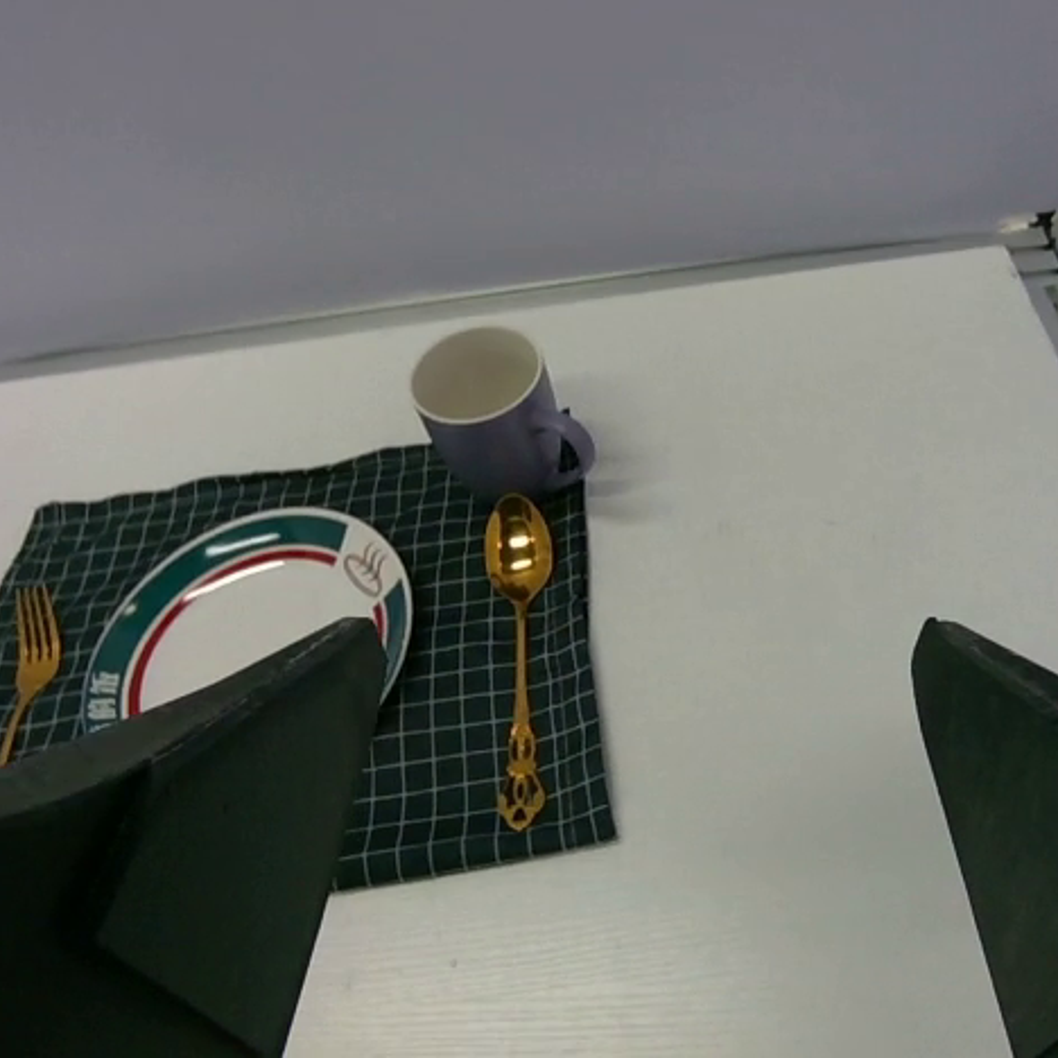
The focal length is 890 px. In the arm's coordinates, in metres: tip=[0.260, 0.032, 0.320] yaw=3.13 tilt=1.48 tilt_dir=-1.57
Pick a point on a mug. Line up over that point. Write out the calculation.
Mug: at (493, 410)
Going straight down, the gripper lands at: (733, 966)
Gap right in the picture ≈ -0.121 m
Gap up in the picture ≈ 0.290 m
Picture right, in the arm's axes = (cos(yaw), sin(yaw)) = (cos(3.13), sin(3.13)) = (-1.000, 0.012)
Picture up, in the arm's axes = (-sin(yaw), cos(yaw)) = (-0.012, -1.000)
Move = gap right · picture right + gap up · picture up = -0.121 · (-1.000, 0.012) + 0.290 · (-0.012, -1.000) = (0.118, -0.291) m
Target = tip + move = (0.260, 0.032) + (0.118, -0.291) = (0.378, -0.259) m
Length of the move = √(0.118² + (-0.291)²) = 0.314 m
Lined up already (within 0.02 m)? 0.314 ≥ 0.02, so no
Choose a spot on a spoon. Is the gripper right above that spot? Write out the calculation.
Spoon: at (516, 652)
Going straight down, the gripper lands at: (733, 966)
Gap right in the picture ≈ -0.116 m
Gap up in the picture ≈ 0.169 m
Picture right, in the arm's axes = (cos(yaw), sin(yaw)) = (cos(3.13), sin(3.13)) = (-1.000, 0.012)
Picture up, in the arm's axes = (-sin(yaw), cos(yaw)) = (-0.012, -1.000)
Move = gap right · picture right + gap up · picture up = -0.116 · (-1.000, 0.012) + 0.169 · (-0.012, -1.000) = (0.114, -0.170) m
Target = tip + move = (0.260, 0.032) + (0.114, -0.170) = (0.374, -0.138) m
Length of the move = √(0.114² + (-0.170)²) = 0.205 m
Lined up (within 0.02 m)? 0.205 ≥ 0.02, so no
